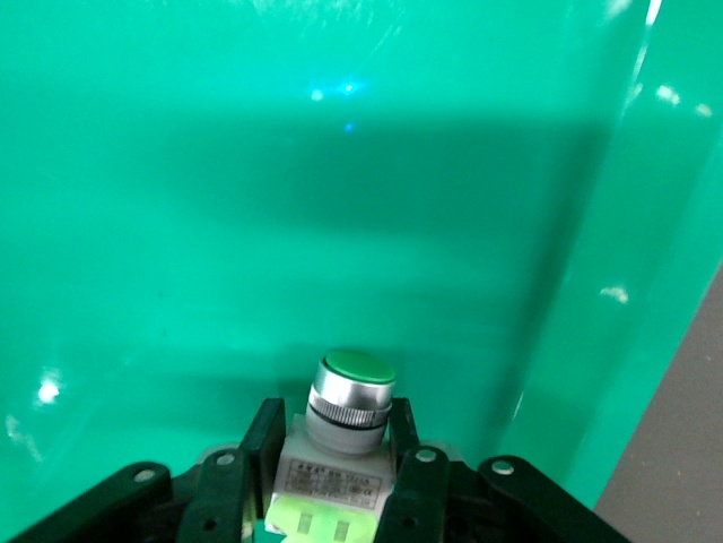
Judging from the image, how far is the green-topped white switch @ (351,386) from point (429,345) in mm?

35

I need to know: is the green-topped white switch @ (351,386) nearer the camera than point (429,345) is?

yes

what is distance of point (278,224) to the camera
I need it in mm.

135

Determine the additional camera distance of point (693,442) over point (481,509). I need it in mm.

73

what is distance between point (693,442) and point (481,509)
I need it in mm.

129

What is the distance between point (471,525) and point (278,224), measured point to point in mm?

97

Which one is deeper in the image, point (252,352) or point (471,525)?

point (252,352)

